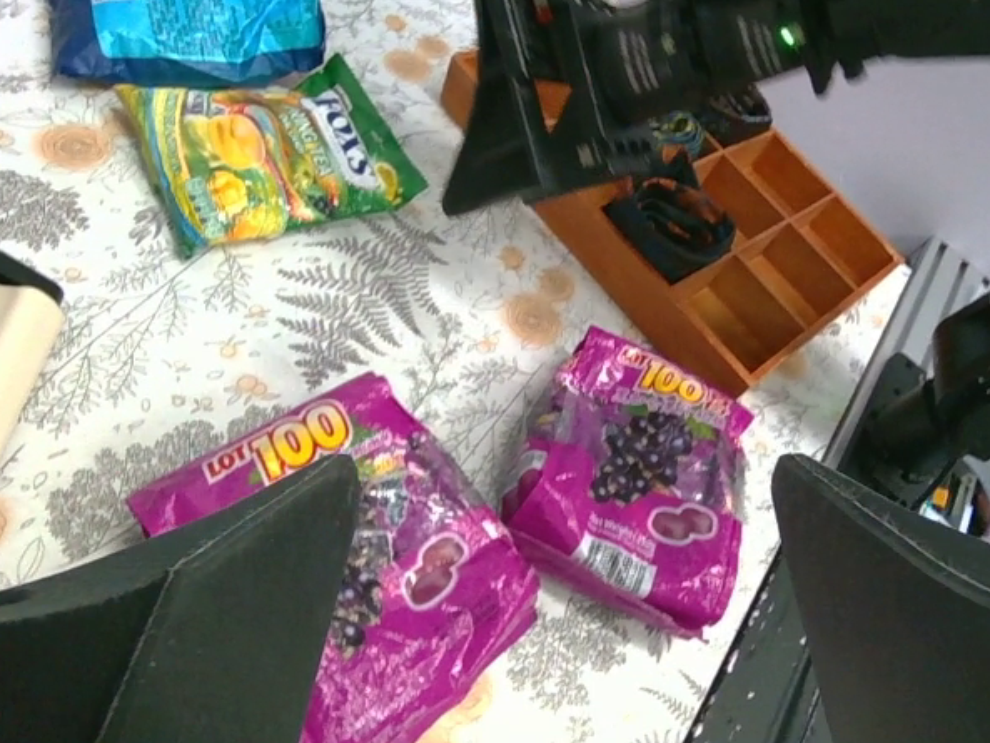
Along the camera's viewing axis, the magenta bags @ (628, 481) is 42.5 centimetres out.
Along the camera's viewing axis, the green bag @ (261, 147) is 46.7 centimetres out.
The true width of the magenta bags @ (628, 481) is 13.8 centimetres.
